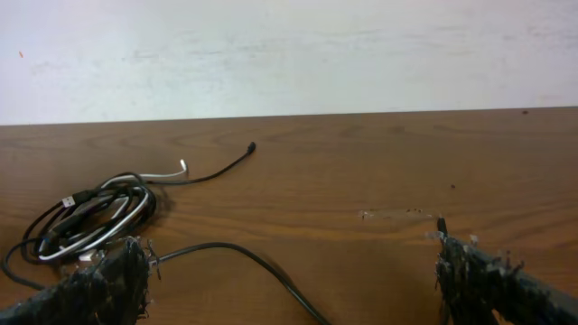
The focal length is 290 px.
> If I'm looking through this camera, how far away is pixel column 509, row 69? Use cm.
about 50.0 cm
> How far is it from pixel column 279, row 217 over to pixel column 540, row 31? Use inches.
about 20.3 in
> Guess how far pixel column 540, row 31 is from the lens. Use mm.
about 469 mm
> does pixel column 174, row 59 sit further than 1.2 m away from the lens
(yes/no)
no
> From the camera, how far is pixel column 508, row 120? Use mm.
about 509 mm
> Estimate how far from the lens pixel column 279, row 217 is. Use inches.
about 14.0 in
